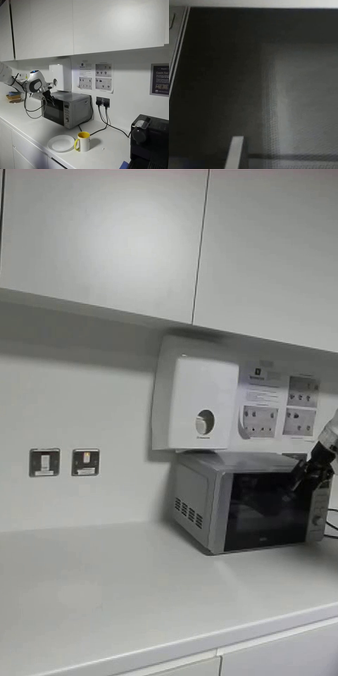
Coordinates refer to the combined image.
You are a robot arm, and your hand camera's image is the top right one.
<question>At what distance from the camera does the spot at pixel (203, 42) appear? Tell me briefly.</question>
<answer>Somewhere near 29.8 centimeters.</answer>
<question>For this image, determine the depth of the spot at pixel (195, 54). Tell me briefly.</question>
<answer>It's 28.5 centimeters away.</answer>
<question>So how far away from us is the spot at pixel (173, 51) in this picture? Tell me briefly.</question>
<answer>It's 28.5 centimeters away.</answer>
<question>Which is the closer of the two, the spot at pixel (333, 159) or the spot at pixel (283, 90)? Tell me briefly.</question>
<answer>The closer one is the spot at pixel (333, 159).</answer>
